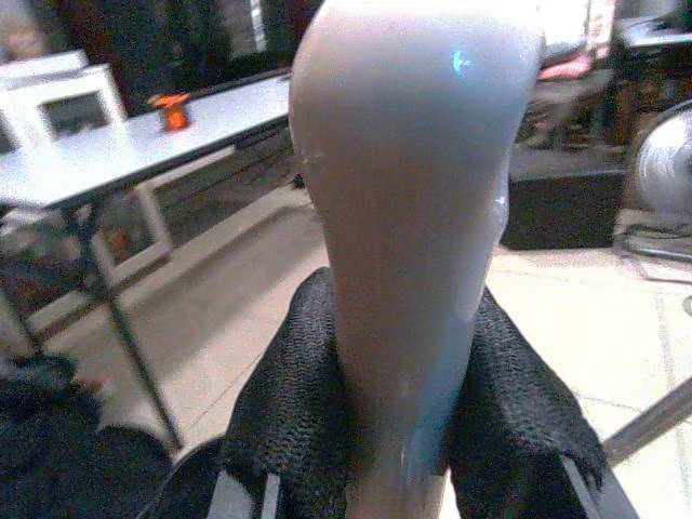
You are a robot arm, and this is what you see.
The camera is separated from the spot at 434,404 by 6.2 centimetres.
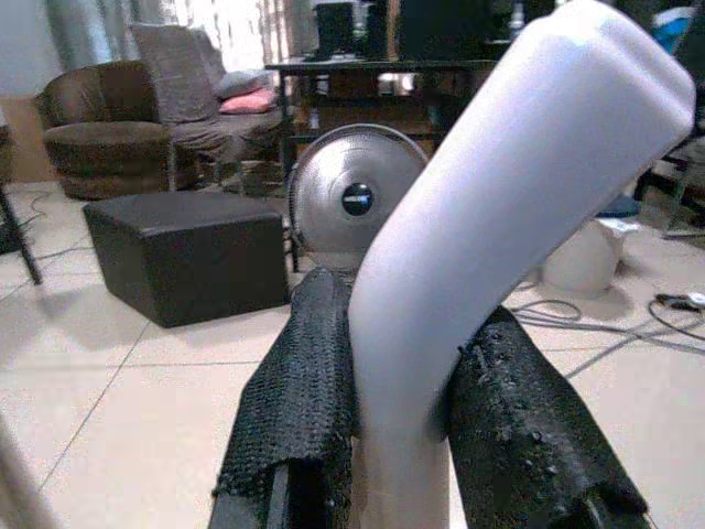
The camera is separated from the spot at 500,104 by 6.4 centimetres.
